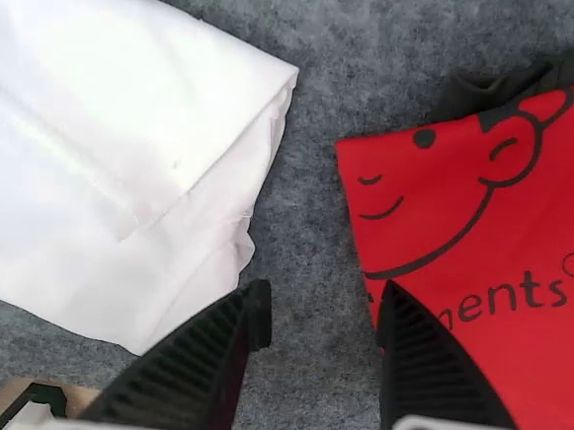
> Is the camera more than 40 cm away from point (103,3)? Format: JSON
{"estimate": false}
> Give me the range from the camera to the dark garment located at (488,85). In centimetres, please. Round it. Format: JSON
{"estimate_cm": 18}
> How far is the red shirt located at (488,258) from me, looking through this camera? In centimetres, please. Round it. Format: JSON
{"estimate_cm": 17}
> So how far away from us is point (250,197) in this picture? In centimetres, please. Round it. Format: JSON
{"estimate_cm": 17}
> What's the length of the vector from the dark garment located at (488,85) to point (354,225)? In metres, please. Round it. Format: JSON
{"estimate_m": 0.08}
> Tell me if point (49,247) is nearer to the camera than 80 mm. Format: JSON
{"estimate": false}
